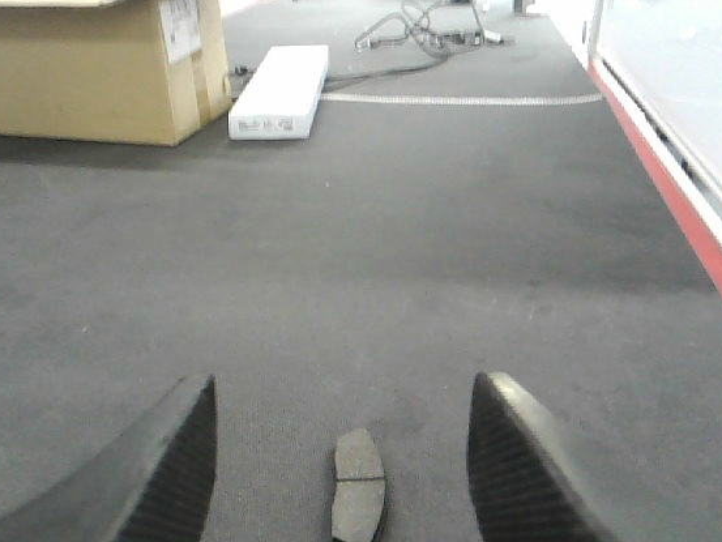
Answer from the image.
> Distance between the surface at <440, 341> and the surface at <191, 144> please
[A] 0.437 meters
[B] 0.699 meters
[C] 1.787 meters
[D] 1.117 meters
B
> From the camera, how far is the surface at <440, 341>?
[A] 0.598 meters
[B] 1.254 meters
A
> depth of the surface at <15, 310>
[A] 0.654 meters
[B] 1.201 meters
A
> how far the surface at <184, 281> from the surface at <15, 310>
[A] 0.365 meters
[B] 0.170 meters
B
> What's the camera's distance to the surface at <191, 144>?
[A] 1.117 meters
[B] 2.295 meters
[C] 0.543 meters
A
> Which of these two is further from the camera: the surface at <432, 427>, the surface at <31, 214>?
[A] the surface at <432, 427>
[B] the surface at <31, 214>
B
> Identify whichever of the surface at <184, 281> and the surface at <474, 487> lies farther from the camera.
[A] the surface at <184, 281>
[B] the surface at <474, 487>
A
